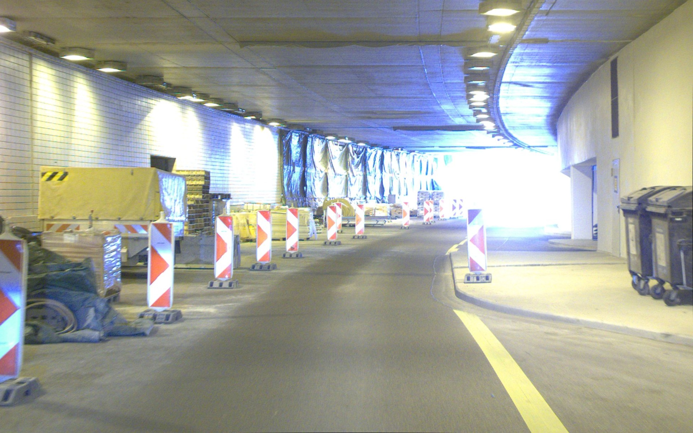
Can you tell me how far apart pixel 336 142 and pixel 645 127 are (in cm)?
4029

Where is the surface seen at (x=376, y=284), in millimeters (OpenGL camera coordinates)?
(556, -1219, -20925)

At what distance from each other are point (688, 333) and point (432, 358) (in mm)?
3003

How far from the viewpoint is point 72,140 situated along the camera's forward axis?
26.2 m

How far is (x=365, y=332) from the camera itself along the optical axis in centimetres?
1395

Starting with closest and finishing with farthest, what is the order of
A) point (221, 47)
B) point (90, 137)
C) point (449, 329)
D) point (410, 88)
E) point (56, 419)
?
point (56, 419), point (449, 329), point (221, 47), point (90, 137), point (410, 88)

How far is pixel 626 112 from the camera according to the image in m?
26.3

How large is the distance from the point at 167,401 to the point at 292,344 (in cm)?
374

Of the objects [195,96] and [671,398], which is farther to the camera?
[195,96]

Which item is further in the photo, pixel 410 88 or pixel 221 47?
pixel 410 88

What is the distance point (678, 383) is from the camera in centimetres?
1028

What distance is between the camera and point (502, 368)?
11.1 m

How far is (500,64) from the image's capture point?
1050 inches

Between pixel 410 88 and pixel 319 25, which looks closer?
pixel 319 25

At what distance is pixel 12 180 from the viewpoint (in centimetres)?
2265

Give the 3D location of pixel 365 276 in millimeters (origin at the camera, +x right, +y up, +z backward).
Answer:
(397, -1197, -23240)

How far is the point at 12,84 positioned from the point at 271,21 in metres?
5.24

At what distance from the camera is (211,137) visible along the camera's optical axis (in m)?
39.8

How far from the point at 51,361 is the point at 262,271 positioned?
42.7ft

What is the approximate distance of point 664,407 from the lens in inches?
356

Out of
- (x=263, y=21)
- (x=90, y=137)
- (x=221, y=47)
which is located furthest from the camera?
(x=90, y=137)

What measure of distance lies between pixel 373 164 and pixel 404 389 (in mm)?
63424

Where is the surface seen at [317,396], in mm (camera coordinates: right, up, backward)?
(-203, -1396, -9418)
